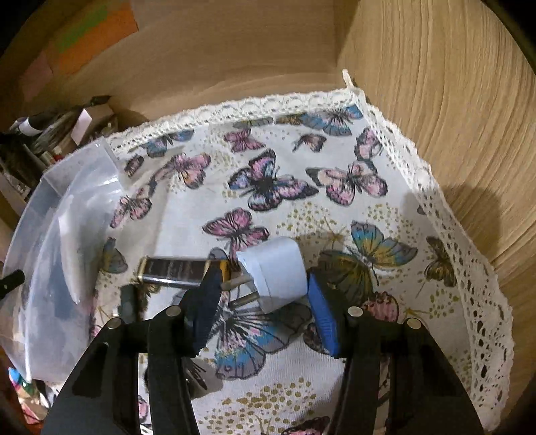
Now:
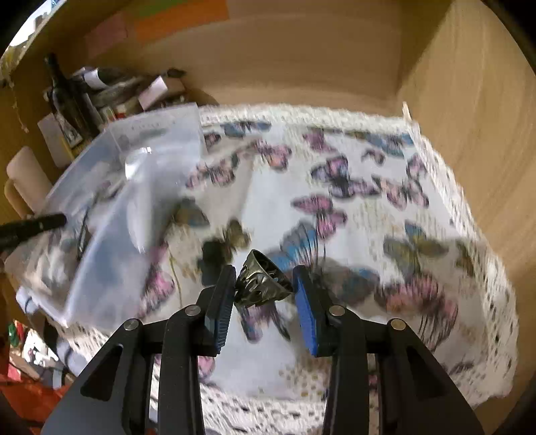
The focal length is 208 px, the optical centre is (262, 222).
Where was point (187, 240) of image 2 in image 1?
[110, 286]
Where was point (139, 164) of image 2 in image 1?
[67, 212]
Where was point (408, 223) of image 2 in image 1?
[356, 225]
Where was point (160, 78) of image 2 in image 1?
[84, 110]
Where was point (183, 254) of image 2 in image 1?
[108, 303]
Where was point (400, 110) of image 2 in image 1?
[341, 80]
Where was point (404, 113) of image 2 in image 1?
[347, 82]
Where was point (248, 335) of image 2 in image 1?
hidden
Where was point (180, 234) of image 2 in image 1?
[104, 280]
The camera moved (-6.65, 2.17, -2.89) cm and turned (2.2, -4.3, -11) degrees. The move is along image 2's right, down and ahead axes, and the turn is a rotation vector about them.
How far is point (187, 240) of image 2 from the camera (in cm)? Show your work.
In image 1: (110, 286)
Lens distortion: too large to triangulate
Depth: about 18.2 cm
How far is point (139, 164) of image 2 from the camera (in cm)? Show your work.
In image 1: (67, 212)
Lens distortion: too large to triangulate
Depth: about 20.8 cm
